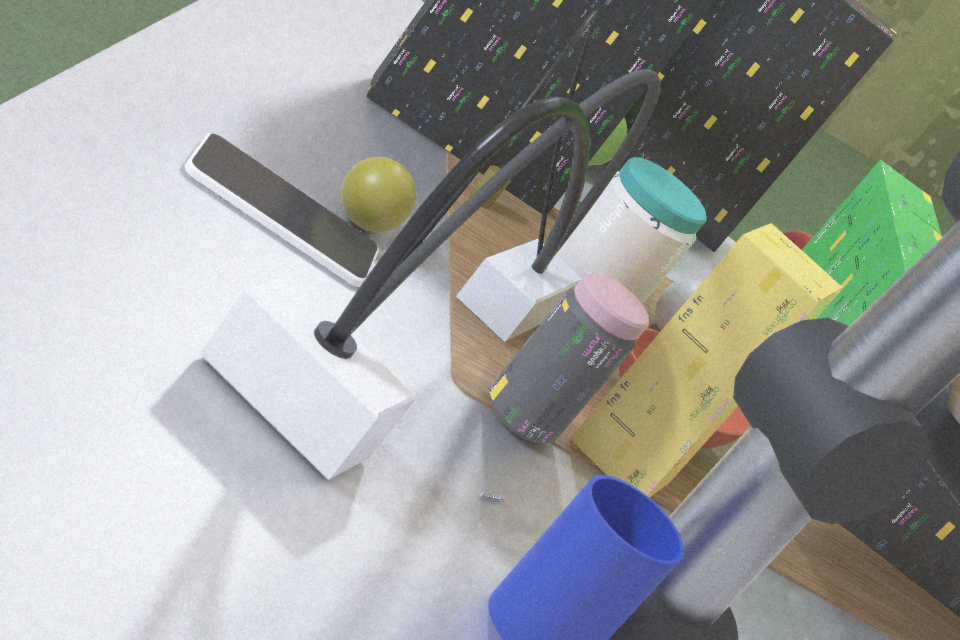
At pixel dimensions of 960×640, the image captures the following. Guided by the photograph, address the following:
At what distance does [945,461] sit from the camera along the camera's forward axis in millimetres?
1161

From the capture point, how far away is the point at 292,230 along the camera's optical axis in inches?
51.55

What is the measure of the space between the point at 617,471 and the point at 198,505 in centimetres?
40.6

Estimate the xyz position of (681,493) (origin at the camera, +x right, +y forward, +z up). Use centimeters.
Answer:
(15.1, 138.1, -13.0)

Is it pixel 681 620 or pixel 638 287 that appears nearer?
pixel 681 620

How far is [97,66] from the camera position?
4.399 ft

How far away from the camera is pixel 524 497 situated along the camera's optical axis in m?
1.234

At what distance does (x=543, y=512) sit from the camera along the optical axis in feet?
4.049

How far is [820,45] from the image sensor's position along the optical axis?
1.777 m

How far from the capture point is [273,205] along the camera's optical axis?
132.1 cm

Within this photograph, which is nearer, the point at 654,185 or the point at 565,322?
the point at 565,322

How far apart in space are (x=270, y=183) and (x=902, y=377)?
50.1 cm

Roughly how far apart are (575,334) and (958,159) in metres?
0.297

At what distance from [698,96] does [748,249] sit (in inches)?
23.42

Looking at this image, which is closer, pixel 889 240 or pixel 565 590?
pixel 565 590

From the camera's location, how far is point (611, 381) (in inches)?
57.52

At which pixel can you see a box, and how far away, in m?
[753, 96], 1.809 m

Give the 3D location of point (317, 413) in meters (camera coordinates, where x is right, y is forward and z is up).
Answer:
(-0.096, 1.091, -0.055)
